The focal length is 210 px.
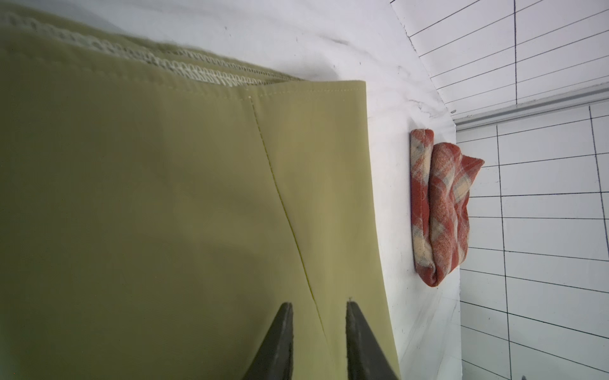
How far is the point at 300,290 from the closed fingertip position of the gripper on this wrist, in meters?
0.040

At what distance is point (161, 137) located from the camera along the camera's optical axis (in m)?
0.082

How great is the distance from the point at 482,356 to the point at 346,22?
2.574 ft

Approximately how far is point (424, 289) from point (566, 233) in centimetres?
43.4

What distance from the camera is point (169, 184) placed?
84mm

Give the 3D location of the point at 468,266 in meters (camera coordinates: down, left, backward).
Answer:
(0.203, -0.442, -0.610)

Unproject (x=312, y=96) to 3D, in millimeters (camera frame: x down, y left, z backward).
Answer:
(-62, 0, -150)

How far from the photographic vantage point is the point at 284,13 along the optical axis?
0.147 m

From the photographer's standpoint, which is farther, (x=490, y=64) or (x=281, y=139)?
(x=490, y=64)

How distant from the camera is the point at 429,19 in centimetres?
35.0

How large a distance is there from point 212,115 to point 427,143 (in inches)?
11.93

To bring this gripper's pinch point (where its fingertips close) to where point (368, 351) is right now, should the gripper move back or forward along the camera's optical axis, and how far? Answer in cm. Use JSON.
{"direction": "back", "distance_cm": 2.8}

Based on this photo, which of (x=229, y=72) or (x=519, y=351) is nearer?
(x=229, y=72)

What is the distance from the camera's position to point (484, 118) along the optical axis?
606mm

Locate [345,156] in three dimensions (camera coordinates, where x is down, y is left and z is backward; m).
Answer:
(-0.025, -0.027, -0.174)

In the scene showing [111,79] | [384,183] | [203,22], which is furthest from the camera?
[384,183]

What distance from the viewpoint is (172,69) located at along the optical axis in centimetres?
9.1

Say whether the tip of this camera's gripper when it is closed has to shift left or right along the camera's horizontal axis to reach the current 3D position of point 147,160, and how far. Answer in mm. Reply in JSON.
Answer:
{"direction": "left", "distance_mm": 61}

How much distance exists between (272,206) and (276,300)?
1.94 inches

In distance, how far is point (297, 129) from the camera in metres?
0.134

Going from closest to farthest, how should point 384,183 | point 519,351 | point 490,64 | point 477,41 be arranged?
point 384,183, point 477,41, point 490,64, point 519,351

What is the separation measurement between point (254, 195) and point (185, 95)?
51 millimetres

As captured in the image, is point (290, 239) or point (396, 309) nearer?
point (290, 239)

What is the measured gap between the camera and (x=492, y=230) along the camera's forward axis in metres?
0.584

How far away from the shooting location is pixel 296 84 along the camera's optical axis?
0.454 feet

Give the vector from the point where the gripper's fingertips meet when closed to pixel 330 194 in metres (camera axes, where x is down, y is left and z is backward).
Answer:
(-0.048, -0.013, -0.058)

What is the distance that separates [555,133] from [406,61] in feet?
1.631
